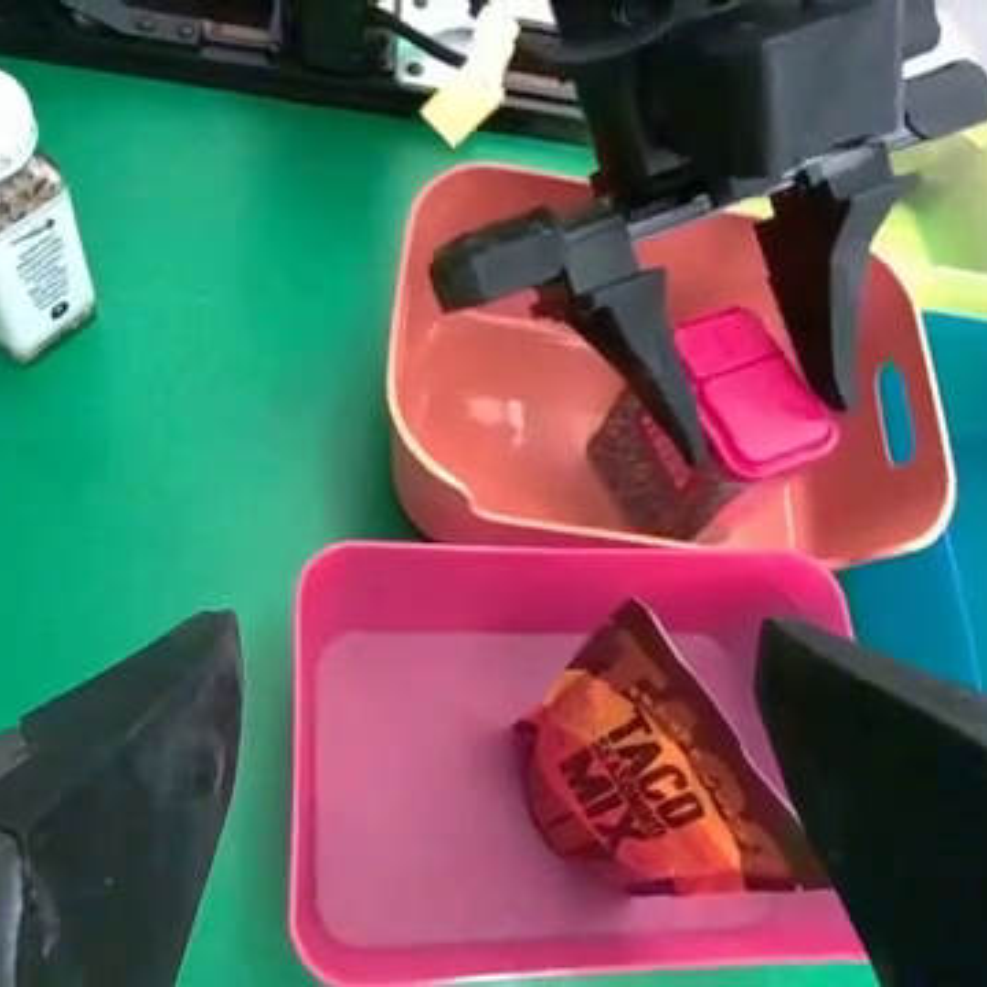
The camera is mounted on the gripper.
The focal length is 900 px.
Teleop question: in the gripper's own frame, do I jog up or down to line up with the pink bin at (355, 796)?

down

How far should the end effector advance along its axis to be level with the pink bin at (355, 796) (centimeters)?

15.9

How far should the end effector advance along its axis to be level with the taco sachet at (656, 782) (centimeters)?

11.4

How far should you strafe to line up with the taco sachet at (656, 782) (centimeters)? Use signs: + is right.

5.6

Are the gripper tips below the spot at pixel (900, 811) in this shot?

No

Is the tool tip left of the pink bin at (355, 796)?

No

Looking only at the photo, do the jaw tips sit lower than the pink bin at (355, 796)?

No

